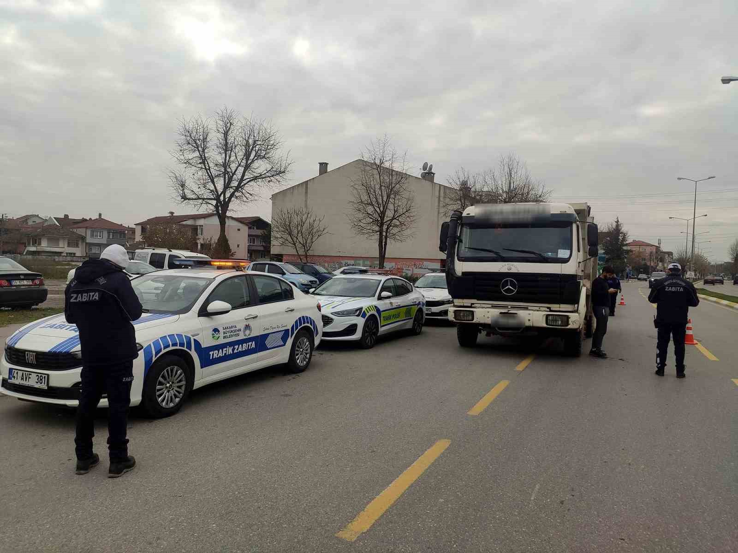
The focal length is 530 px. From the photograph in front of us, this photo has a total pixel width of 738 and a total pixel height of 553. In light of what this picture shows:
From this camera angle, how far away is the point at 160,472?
4168mm

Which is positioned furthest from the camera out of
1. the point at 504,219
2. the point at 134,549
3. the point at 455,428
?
the point at 504,219

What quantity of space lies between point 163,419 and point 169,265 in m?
14.3

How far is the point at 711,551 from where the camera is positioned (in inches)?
123

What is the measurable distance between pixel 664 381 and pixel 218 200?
38566 millimetres

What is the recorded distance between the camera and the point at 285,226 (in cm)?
5219

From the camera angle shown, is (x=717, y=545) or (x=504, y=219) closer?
(x=717, y=545)

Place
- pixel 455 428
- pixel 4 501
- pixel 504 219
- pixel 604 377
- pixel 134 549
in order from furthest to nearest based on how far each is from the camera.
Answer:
pixel 504 219 > pixel 604 377 > pixel 455 428 > pixel 4 501 > pixel 134 549

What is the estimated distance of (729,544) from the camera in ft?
10.6

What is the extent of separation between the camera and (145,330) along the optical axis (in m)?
5.38

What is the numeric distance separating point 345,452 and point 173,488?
1455 millimetres

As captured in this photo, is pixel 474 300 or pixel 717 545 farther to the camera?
pixel 474 300

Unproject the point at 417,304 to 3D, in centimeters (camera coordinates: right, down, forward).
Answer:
(117, 67, 1280)

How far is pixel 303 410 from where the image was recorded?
6.02m

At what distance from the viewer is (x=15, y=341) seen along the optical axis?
525 centimetres

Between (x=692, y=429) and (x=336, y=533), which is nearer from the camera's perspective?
(x=336, y=533)

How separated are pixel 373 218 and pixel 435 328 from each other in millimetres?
24297

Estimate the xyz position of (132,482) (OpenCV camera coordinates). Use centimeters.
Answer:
(-177, 154, 397)

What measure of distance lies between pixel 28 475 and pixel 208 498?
60.3 inches

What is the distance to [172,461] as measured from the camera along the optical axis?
441cm

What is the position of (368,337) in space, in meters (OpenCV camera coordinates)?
(-0.01, 1.22, 10.63)

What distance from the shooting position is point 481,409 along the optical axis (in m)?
6.17

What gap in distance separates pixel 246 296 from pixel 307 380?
61.3 inches
